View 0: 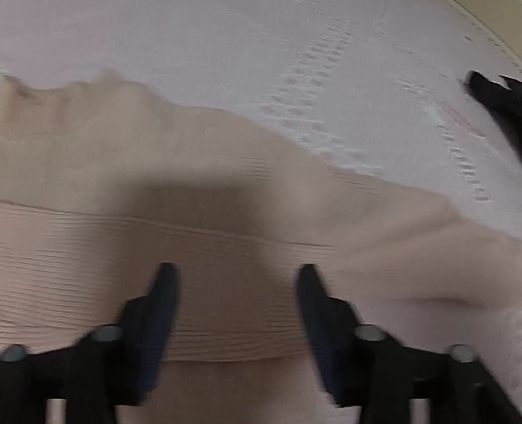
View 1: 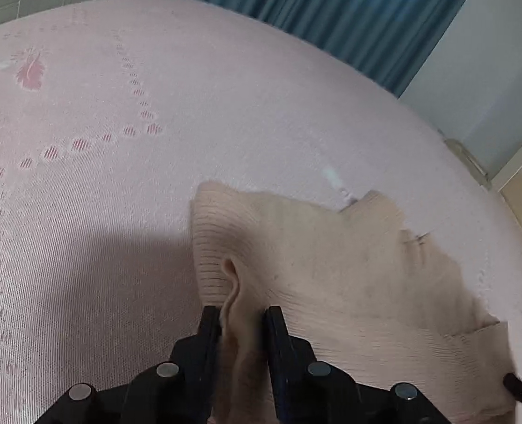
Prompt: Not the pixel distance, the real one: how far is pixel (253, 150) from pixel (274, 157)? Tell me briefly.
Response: Going straight from pixel (253, 150) to pixel (274, 157) covers 0.9 in.

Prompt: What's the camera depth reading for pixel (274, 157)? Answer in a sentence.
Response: From the viewpoint of this photo, pixel (274, 157) is 11.3 in away.

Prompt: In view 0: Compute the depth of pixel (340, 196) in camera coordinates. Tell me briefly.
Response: The photo places pixel (340, 196) at a depth of 10.7 in.

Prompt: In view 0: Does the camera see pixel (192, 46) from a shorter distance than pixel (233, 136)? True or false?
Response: false

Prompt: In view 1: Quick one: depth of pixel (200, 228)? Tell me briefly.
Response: The distance between the lens and pixel (200, 228) is 6.2 in.

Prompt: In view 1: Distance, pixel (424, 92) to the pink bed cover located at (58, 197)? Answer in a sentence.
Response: The actual distance between pixel (424, 92) and the pink bed cover located at (58, 197) is close to 86.9 in.

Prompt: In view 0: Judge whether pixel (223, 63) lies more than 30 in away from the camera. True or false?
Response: false

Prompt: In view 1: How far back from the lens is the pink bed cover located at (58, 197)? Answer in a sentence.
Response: The depth of the pink bed cover located at (58, 197) is 5.9 in.

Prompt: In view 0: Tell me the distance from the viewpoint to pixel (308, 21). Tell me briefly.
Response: The photo places pixel (308, 21) at a depth of 18.3 in.

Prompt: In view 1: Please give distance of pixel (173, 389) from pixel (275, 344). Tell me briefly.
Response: Pixel (173, 389) and pixel (275, 344) are 1.5 in apart.

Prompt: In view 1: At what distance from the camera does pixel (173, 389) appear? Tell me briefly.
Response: The camera is separated from pixel (173, 389) by 2.6 in.

